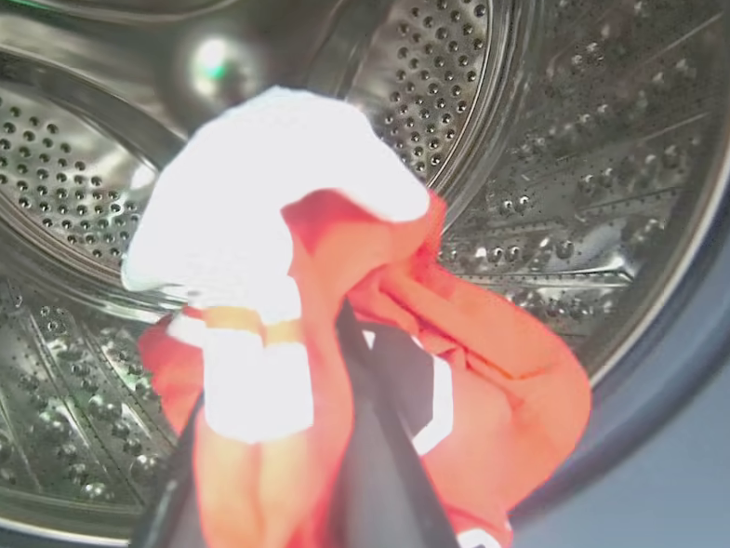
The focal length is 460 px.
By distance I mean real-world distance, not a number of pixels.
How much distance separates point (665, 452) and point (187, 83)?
0.389 meters

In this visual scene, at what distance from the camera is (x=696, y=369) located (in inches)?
6.91

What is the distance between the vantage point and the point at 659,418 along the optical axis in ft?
0.605

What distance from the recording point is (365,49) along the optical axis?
390mm

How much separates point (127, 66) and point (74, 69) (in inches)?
1.60

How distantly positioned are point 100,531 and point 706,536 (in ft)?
0.810

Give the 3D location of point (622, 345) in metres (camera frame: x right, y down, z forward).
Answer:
(0.109, 0.031, 0.209)

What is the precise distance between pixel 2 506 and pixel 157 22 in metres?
0.340

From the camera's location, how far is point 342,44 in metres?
0.386

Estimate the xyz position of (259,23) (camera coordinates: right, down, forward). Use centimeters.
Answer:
(-8.4, -20.2, 35.8)

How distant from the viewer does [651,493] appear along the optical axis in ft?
0.588

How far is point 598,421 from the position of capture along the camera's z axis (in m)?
0.204

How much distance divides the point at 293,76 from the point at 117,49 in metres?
0.144

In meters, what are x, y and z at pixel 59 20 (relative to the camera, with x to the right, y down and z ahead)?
(-0.230, -0.193, 0.313)

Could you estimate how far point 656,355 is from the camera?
193 mm

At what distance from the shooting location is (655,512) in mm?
176

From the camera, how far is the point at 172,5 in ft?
1.083

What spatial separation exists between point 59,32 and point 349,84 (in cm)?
23.5
